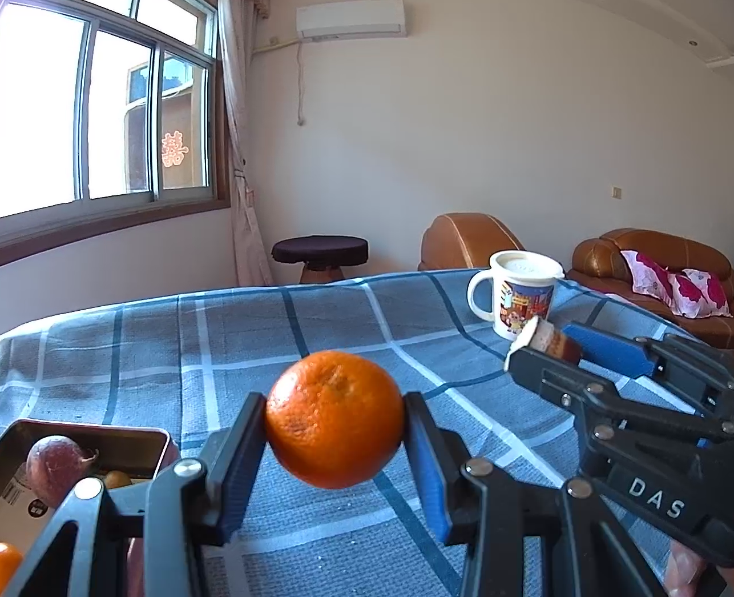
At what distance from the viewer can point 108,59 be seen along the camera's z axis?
38.53 inches

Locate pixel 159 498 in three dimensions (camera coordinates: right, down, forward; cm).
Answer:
(-4.4, 4.4, 5.7)

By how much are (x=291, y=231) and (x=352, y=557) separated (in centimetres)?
250.7

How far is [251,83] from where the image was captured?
2.186 metres

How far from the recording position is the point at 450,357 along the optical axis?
14.86 inches

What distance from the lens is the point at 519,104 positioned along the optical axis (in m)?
2.086

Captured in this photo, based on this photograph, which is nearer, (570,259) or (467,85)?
(467,85)

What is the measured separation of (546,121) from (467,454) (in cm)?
275.7

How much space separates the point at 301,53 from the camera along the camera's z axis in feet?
6.901

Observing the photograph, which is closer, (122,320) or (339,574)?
(339,574)

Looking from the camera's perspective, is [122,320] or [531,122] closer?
[122,320]

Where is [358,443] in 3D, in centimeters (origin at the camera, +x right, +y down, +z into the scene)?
(-0.2, 4.1, 9.4)

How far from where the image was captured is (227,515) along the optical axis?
6.3 centimetres

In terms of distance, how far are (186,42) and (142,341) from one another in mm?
2336

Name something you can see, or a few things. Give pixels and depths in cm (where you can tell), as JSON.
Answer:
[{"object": "dark stool", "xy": [321, 253], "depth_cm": 199.5}, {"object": "blue plaid tablecloth", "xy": [241, 344], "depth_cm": 35.3}, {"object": "metal tin", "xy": [76, 427], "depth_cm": 16.0}, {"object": "purple fruit", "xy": [56, 464], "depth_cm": 12.6}, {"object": "cylinder", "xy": [544, 341], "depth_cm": 14.9}, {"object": "small orange fruit", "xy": [1, 567]}]

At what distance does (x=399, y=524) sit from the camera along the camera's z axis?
17.4cm

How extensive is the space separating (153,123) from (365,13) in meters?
1.642

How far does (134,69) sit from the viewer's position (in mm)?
1188
